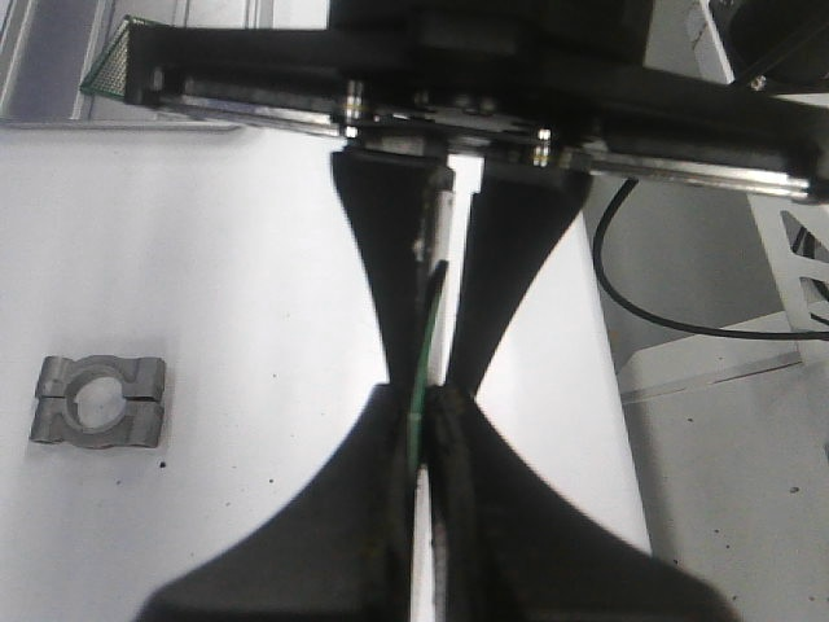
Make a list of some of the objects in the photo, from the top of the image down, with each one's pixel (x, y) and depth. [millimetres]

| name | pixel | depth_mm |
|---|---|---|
| gray tray | [47, 47] | 375 |
| green mesh object | [106, 77] | 368 |
| green mesh object | [415, 416] | 116 |
| gray metal clamp | [56, 420] | 279 |

